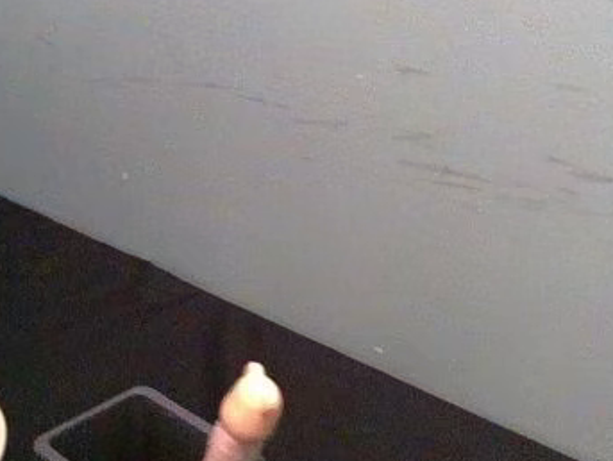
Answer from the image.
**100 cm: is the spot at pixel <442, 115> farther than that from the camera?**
No

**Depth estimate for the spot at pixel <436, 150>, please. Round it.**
47 cm

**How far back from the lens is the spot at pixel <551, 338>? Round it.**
46 cm

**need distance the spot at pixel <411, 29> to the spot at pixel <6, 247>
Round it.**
43 cm

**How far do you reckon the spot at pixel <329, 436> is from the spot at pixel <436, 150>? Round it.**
20 cm

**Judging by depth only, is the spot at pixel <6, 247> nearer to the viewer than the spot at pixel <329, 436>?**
No

